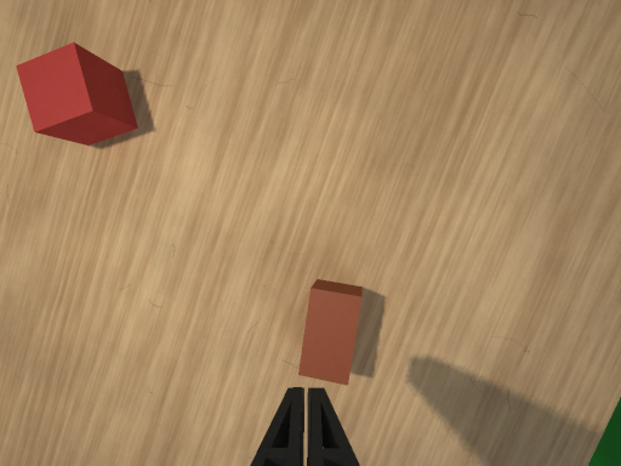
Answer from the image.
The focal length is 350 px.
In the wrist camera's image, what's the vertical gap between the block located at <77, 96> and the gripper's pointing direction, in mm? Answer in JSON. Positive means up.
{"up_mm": 115}

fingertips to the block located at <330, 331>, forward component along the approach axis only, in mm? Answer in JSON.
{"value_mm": 65}

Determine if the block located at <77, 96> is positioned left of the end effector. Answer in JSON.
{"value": true}

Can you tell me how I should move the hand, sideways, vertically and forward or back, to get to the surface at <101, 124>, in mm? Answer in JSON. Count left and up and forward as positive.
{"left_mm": 122, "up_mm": 101, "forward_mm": 112}

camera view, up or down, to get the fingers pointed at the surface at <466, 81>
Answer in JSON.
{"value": "up"}

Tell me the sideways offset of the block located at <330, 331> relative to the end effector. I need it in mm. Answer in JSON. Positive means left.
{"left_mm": -13}

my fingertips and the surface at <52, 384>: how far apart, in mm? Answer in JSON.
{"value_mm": 225}

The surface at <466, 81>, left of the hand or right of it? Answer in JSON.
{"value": "right"}

